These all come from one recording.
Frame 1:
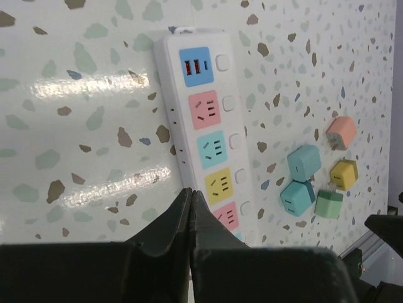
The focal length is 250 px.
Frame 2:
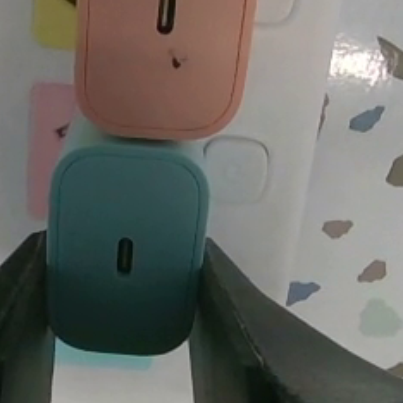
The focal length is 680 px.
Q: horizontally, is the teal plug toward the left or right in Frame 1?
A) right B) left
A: A
